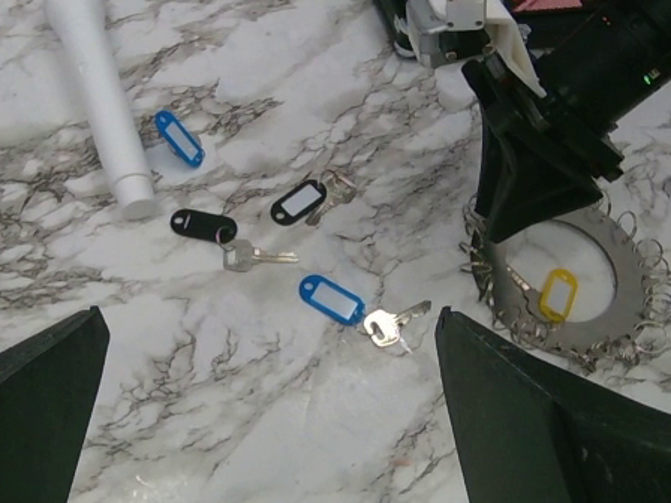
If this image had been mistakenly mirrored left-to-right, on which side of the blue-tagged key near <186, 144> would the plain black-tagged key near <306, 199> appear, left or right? left
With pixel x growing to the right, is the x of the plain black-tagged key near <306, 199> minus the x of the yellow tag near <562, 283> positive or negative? negative
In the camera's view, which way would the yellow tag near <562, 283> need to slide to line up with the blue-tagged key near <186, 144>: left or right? left
